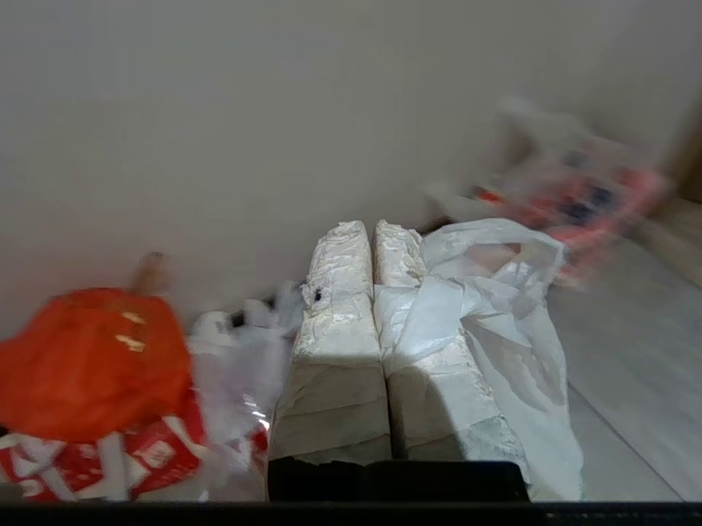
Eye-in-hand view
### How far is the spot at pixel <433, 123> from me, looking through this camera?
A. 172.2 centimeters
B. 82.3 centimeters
B. 82.3 centimeters

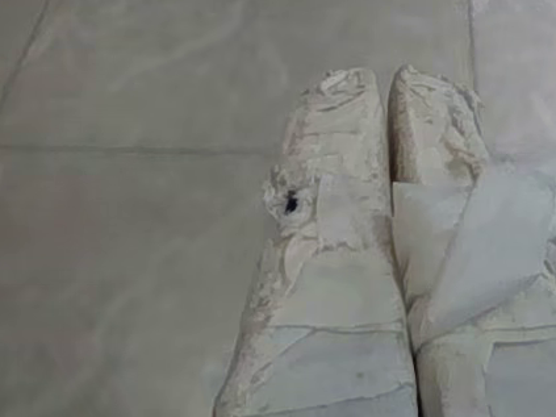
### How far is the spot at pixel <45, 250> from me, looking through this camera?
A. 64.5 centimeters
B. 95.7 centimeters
B. 95.7 centimeters

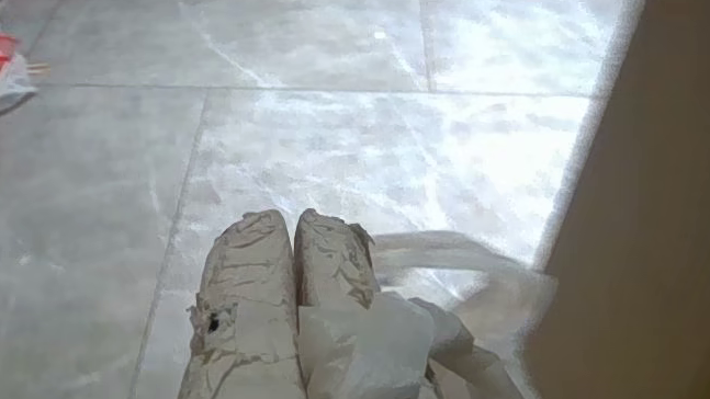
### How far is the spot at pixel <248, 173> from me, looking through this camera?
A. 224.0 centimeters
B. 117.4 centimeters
B. 117.4 centimeters

